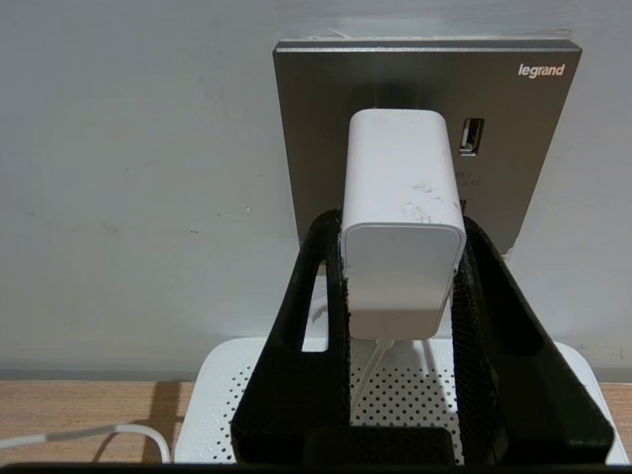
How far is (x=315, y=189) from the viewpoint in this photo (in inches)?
5.88

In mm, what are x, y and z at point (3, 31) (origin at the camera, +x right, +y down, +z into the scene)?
(-89, -59, 133)

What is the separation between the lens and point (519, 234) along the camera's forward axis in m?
0.166

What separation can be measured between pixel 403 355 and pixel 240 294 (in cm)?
8.8

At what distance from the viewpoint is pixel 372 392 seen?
0.676 ft

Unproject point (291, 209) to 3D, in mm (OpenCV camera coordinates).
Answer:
(-9, -11, 169)

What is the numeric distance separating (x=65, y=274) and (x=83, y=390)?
92 mm

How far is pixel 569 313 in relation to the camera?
0.646 ft

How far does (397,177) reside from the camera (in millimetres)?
107

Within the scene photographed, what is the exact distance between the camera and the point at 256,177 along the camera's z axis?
16.0 cm

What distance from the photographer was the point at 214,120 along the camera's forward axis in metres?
0.145

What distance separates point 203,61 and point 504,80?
8.9cm

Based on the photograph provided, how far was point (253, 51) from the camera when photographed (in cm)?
12.9

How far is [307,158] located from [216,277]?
85 millimetres

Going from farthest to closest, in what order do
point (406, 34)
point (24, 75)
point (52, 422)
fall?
point (52, 422)
point (24, 75)
point (406, 34)

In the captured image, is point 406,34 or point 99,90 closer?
point 406,34

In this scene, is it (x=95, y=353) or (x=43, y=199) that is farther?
(x=95, y=353)

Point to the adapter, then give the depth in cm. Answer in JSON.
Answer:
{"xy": [403, 224], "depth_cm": 9.8}
